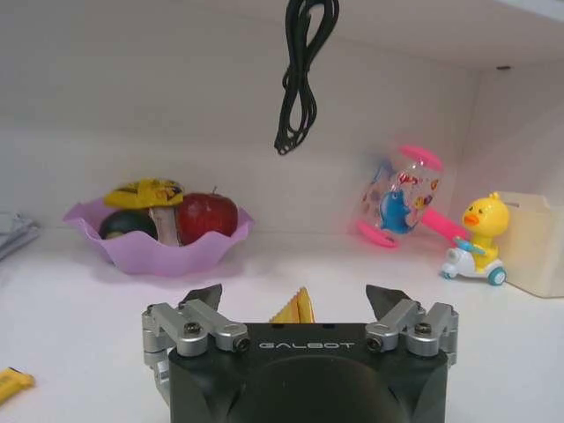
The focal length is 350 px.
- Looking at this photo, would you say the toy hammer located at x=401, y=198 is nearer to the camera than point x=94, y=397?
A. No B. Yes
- A. No
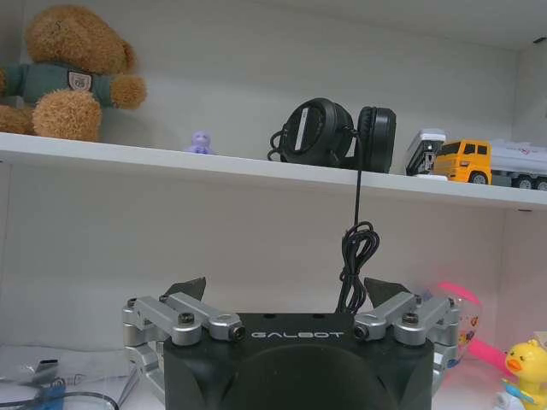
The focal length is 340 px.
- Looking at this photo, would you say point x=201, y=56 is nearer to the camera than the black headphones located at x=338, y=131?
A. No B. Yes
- A. No
